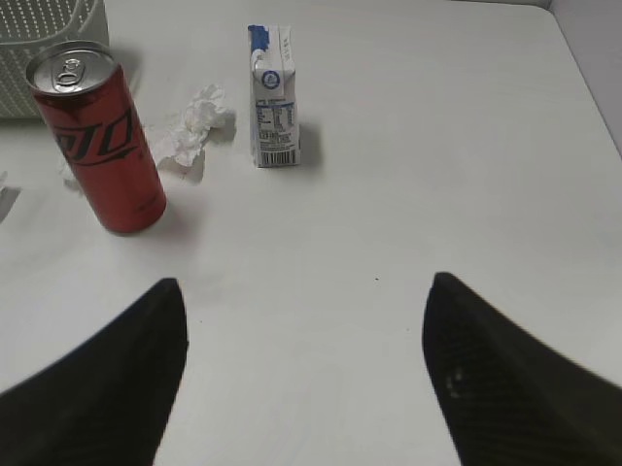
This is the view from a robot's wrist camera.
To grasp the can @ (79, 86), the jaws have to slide left.
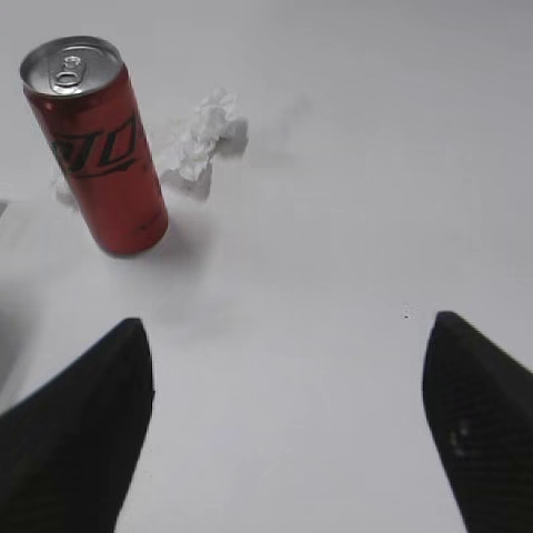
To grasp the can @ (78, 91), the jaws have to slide left.
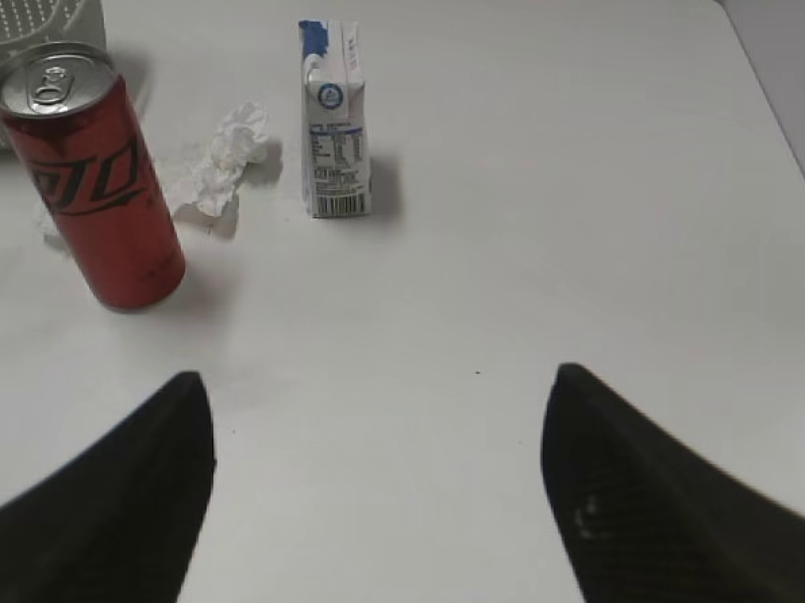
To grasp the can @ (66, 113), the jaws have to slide left.
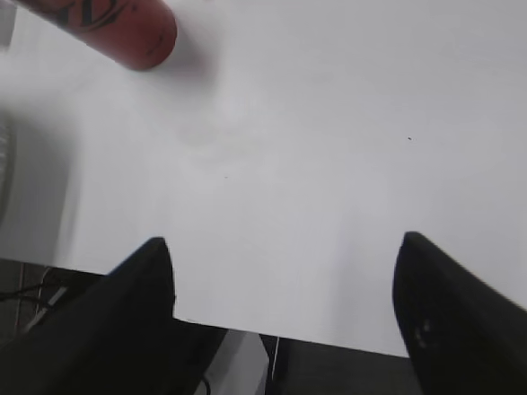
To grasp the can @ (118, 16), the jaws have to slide left.
